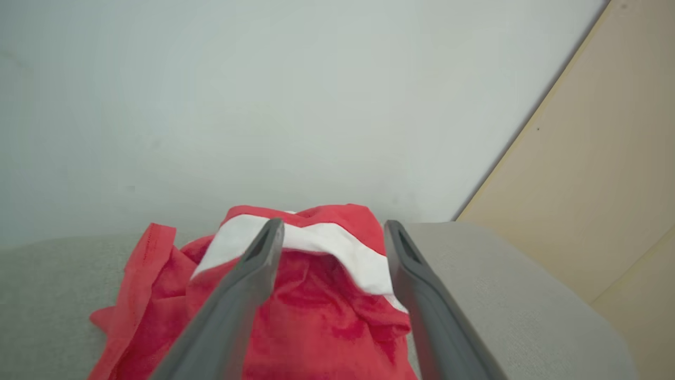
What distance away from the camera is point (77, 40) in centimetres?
30.7

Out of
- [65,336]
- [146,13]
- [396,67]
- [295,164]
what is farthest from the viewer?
[295,164]

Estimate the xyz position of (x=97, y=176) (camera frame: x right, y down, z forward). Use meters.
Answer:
(-0.394, -0.057, 0.408)

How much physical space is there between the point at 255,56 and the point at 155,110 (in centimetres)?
18.1

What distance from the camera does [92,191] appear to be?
0.415 meters

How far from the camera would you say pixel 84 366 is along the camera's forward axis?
0.157 metres

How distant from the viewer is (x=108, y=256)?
23.6 cm

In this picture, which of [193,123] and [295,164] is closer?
[193,123]

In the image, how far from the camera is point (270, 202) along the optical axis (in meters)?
0.609

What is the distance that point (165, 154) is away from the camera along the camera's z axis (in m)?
0.440

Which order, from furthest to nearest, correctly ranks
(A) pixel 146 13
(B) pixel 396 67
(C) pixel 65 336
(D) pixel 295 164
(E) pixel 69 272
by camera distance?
(D) pixel 295 164 > (B) pixel 396 67 > (A) pixel 146 13 > (E) pixel 69 272 > (C) pixel 65 336

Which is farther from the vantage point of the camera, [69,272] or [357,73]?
[357,73]

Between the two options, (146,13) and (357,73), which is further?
(357,73)

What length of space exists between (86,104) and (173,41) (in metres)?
0.153

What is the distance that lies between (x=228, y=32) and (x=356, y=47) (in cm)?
21.3

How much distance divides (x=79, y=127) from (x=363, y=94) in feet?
1.573

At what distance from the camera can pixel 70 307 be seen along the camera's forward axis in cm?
18.6

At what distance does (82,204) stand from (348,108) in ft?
1.712

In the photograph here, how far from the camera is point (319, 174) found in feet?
2.064

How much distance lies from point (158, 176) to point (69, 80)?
17.8 centimetres

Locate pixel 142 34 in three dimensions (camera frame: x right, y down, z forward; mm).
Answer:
(-267, -242, 336)

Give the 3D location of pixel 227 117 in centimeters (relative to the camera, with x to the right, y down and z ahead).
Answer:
(-19.5, -16.7, 45.4)

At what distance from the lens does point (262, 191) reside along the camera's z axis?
1.911ft
